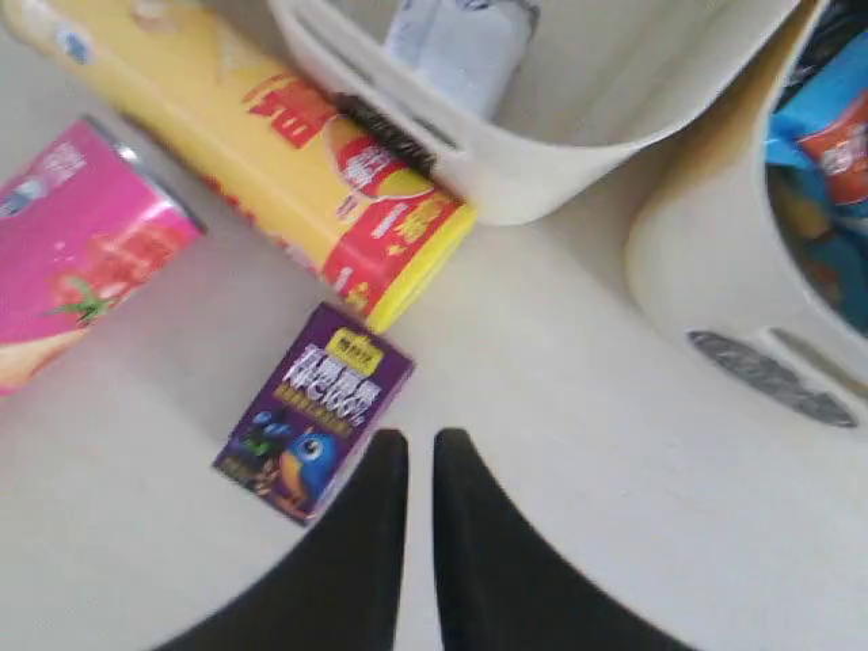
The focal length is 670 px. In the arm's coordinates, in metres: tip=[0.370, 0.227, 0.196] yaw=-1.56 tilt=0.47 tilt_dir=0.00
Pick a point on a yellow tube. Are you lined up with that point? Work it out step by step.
Yellow tube: at (246, 151)
Going straight down, the gripper lands at: (419, 413)
Error right in the image ≈ -0.071 m
Error up in the image ≈ 0.106 m
Image right, in the arm's axes = (cos(yaw), sin(yaw)) = (cos(-1.56), sin(-1.56)) = (0.011, -1.000)
Image up, in the arm's axes = (-sin(yaw), cos(yaw)) = (1.000, 0.011)
Move = error right × image right + error up × image up = -0.071 × (0.011, -1.000) + 0.106 × (1.000, 0.011) = (0.105, 0.072) m
Target = tip + move = (0.370, 0.227) + (0.105, 0.072) = (0.475, 0.299) m
Distance to move = √(0.105² + 0.072²) = 0.127 m
Lined up (within 0.02 m)? 0.127 ≥ 0.02, so no
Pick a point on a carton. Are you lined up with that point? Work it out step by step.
Carton: at (455, 41)
Going straight down, the gripper lands at: (419, 413)
Error right in the image ≈ 0.008 m
Error up in the image ≈ 0.134 m
Image right, in the arm's axes = (cos(yaw), sin(yaw)) = (cos(-1.56), sin(-1.56)) = (0.011, -1.000)
Image up, in the arm's axes = (-sin(yaw), cos(yaw)) = (1.000, 0.011)
Move = error right × image right + error up × image up = 0.008 × (0.011, -1.000) + 0.134 × (1.000, 0.011) = (0.134, -0.007) m
Target = tip + move = (0.370, 0.227) + (0.134, -0.007) = (0.504, 0.220) m
Distance to move = √(0.134² + (-0.007)²) = 0.134 m
Lined up (within 0.02 m)? 0.134 ≥ 0.02, so no
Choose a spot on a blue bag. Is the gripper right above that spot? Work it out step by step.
Blue bag: at (827, 136)
Going straight down, the gripper lands at: (419, 413)
Error right in the image ≈ 0.145 m
Error up in the image ≈ 0.107 m
Image right, in the arm's axes = (cos(yaw), sin(yaw)) = (cos(-1.56), sin(-1.56)) = (0.011, -1.000)
Image up, in the arm's axes = (-sin(yaw), cos(yaw)) = (1.000, 0.011)
Move = error right × image right + error up × image up = 0.145 × (0.011, -1.000) + 0.107 × (1.000, 0.011) = (0.109, -0.144) m
Target = tip + move = (0.370, 0.227) + (0.109, -0.144) = (0.479, 0.083) m
Distance to move = √(0.109² + (-0.144)²) = 0.181 m
Lined up (within 0.02 m)? 0.181 ≥ 0.02, so no
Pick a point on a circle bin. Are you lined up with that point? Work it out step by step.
Circle bin: at (719, 259)
Going straight down, the gripper lands at: (419, 413)
Error right in the image ≈ 0.096 m
Error up in the image ≈ 0.058 m
Image right, in the arm's axes = (cos(yaw), sin(yaw)) = (cos(-1.56), sin(-1.56)) = (0.011, -1.000)
Image up, in the arm's axes = (-sin(yaw), cos(yaw)) = (1.000, 0.011)
Move = error right × image right + error up × image up = 0.096 × (0.011, -1.000) + 0.058 × (1.000, 0.011) = (0.059, -0.095) m
Target = tip + move = (0.370, 0.227) + (0.059, -0.095) = (0.429, 0.132) m
Distance to move = √(0.059² + (-0.095)²) = 0.112 m
Lined up (within 0.02 m)? 0.112 ≥ 0.02, so no
